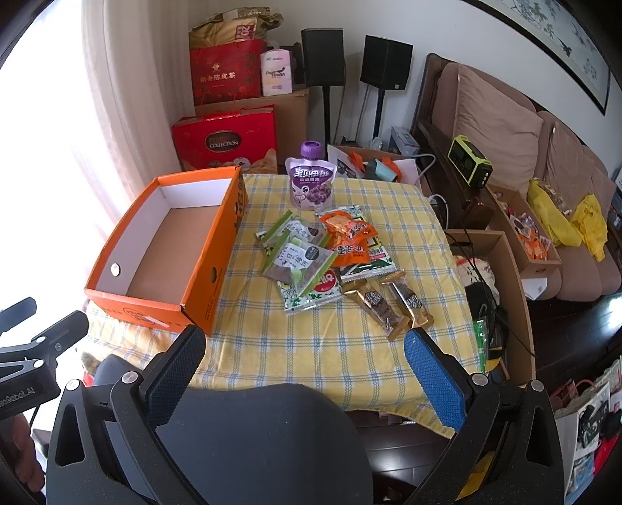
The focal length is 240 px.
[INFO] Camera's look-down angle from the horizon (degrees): 50
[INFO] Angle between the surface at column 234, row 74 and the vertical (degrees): 1
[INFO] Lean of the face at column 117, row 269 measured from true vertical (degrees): 13
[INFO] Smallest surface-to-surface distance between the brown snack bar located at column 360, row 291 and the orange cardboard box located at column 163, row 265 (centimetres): 14.6
